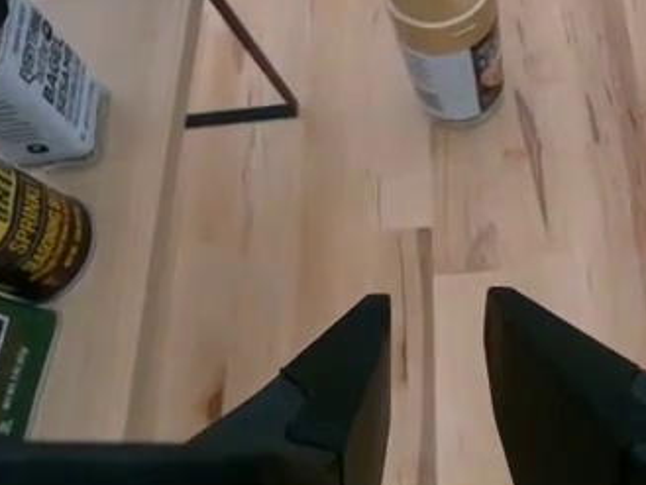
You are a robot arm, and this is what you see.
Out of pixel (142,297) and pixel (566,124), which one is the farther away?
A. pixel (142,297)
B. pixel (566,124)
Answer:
B. pixel (566,124)
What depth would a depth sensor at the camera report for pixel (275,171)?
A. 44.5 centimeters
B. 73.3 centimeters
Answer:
A. 44.5 centimeters
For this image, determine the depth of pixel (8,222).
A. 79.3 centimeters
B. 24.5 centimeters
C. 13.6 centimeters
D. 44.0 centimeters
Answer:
B. 24.5 centimeters
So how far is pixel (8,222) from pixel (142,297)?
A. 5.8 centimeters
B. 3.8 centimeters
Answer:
A. 5.8 centimeters
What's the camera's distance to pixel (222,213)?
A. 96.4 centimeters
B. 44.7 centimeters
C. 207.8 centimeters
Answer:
B. 44.7 centimeters
